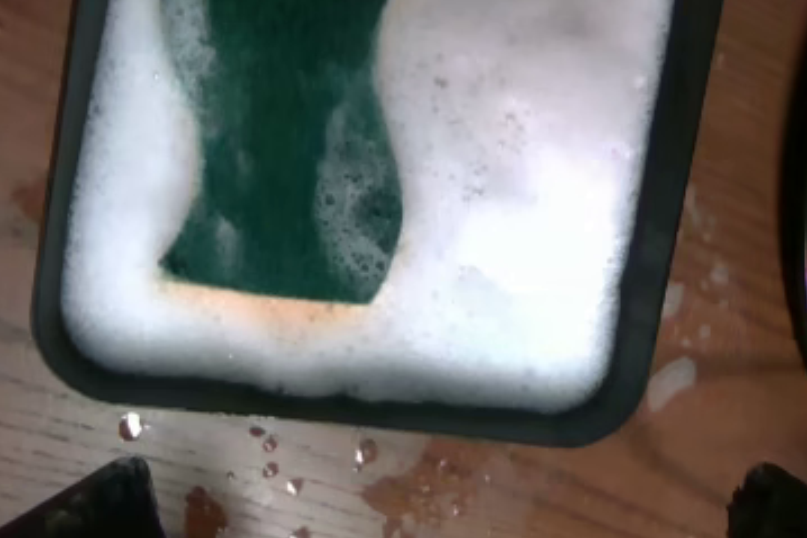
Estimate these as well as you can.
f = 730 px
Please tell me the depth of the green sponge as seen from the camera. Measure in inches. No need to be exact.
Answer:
9
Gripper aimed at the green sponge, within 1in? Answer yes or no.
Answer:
No.
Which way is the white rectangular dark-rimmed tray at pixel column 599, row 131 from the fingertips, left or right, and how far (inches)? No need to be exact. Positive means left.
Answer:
-2
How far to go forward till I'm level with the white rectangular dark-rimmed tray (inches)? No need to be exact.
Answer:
7
